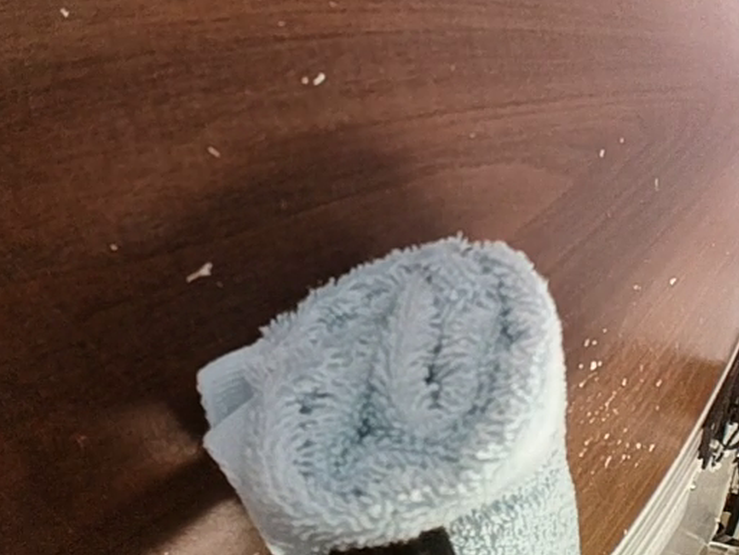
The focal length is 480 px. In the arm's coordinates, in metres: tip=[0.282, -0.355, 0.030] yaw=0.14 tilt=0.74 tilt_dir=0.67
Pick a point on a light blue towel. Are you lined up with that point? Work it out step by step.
Light blue towel: pixel (392, 411)
Going straight down, the gripper lands at: (391, 500)
Error right in the image ≈ -0.012 m
Error up in the image ≈ 0.030 m
Image right, in the arm's axes = (cos(yaw), sin(yaw)) = (cos(0.14), sin(0.14)) = (0.990, 0.140)
Image up, in the arm's axes = (-sin(yaw), cos(yaw)) = (-0.140, 0.990)
Move = error right × image right + error up × image up = -0.012 × (0.990, 0.140) + 0.030 × (-0.140, 0.990) = (-0.016, 0.028) m
Goal = tip + move = (0.282, -0.355) + (-0.016, 0.028) = (0.266, -0.327) m
Length of the move = √((-0.016)² + 0.028²) = 0.032 m
Lined up (within 0.02 m)? 0.032 ≥ 0.02, so no
